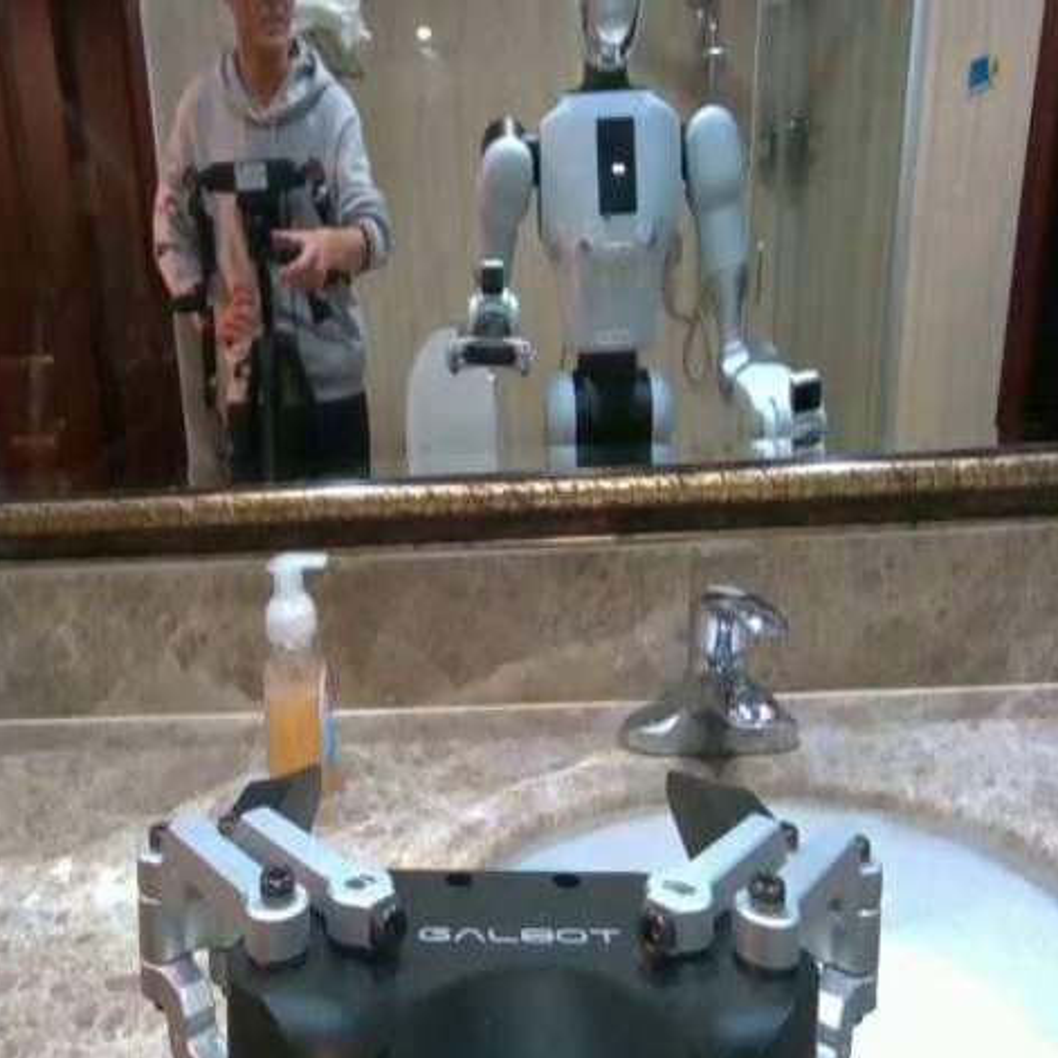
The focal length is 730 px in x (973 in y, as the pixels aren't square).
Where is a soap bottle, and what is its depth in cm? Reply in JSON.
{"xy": [297, 675], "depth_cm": 50.2}
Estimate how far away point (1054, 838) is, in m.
0.439
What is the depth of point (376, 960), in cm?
11.1
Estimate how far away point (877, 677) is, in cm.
58.9
